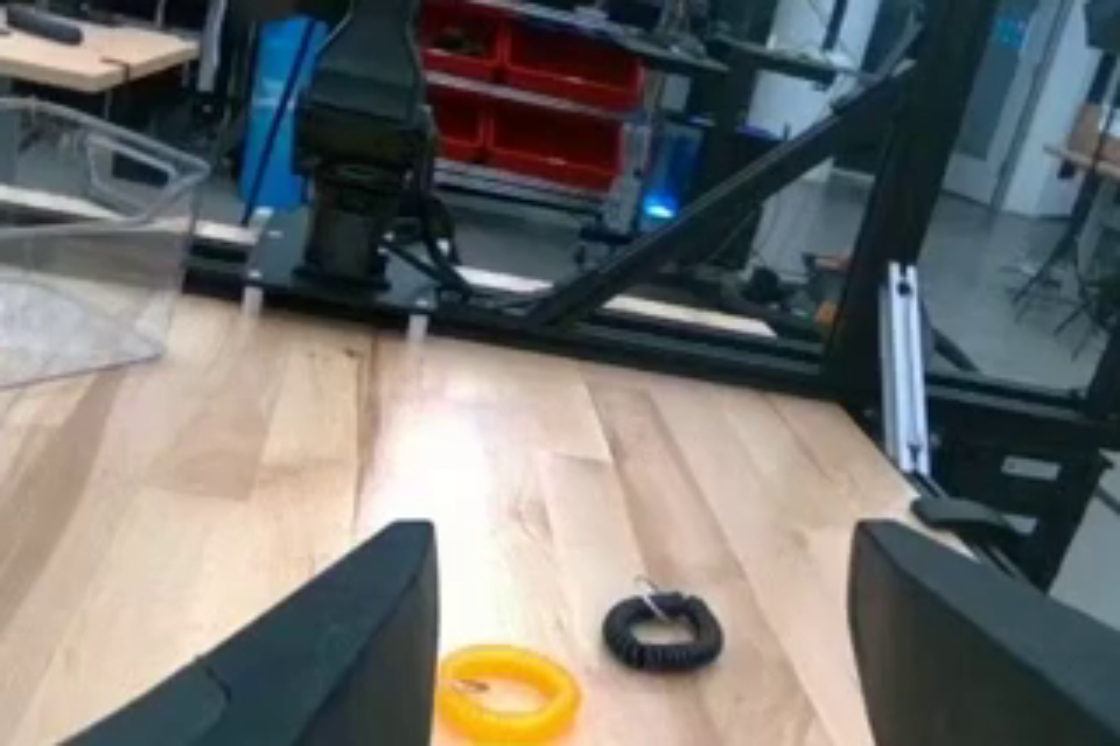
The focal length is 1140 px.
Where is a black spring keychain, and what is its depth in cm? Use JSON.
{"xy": [659, 656], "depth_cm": 44.6}
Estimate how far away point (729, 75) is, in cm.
373.8
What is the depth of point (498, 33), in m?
3.689
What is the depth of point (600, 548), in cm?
53.4
